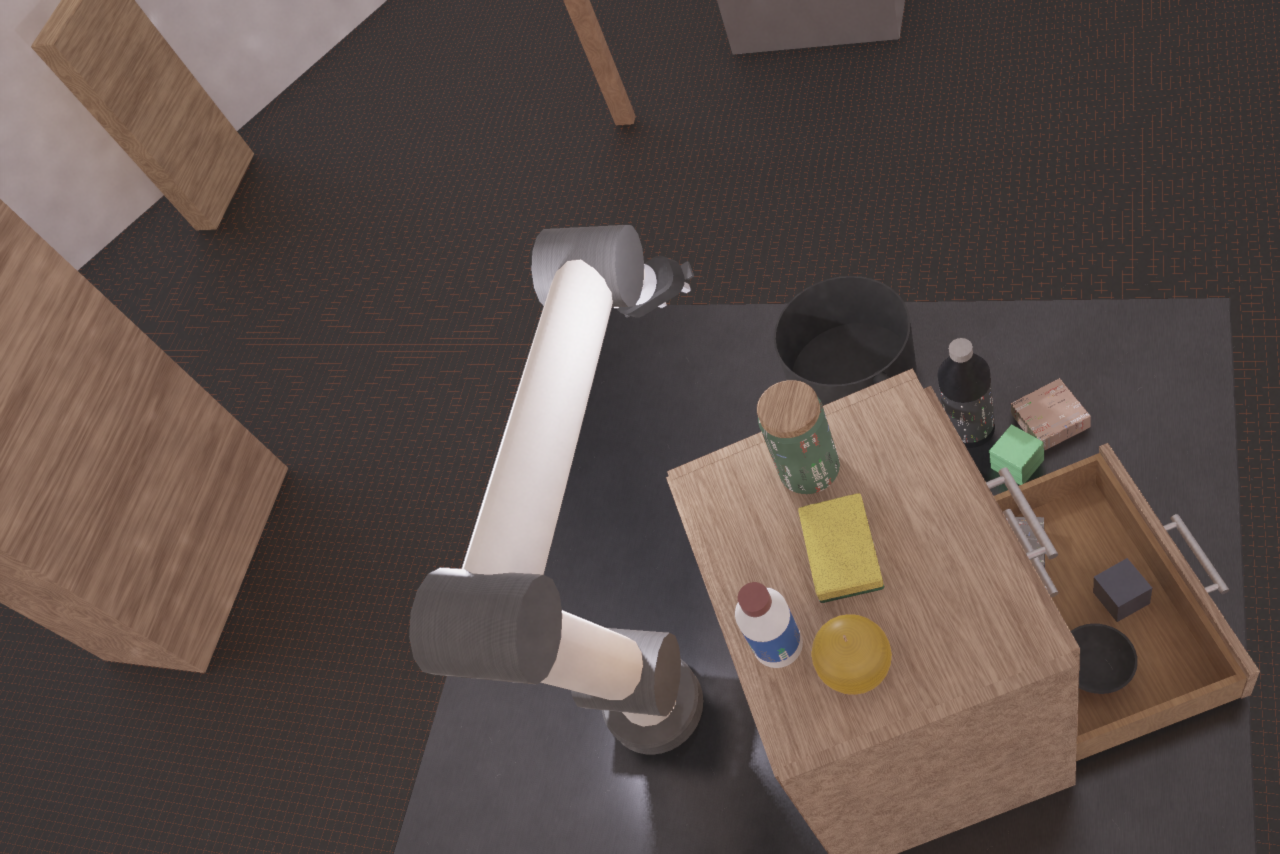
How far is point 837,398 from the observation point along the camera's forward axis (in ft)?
5.54

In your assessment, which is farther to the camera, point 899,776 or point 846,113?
point 846,113

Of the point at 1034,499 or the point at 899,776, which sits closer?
the point at 899,776

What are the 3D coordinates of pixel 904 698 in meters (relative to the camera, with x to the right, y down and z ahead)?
(0.252, 0.258, 1.111)

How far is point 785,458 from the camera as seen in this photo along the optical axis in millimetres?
1196

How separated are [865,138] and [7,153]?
8.985 ft

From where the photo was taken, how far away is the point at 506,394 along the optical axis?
3249 mm

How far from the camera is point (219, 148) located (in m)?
4.03

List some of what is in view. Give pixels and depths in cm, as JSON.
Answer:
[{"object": "pot", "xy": [844, 336], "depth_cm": 184.1}, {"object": "jar", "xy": [798, 437], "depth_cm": 116.5}]

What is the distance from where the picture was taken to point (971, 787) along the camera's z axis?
1.29m

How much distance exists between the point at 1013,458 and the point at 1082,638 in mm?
262

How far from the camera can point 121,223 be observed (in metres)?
4.17

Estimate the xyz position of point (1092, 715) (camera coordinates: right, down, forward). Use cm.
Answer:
(55.0, 35.1, 141.9)

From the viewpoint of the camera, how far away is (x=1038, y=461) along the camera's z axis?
161.8 centimetres

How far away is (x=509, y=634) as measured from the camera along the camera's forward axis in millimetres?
1077

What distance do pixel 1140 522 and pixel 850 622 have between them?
56.7 centimetres

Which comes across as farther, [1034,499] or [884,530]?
[1034,499]

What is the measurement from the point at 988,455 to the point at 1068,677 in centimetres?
60.3
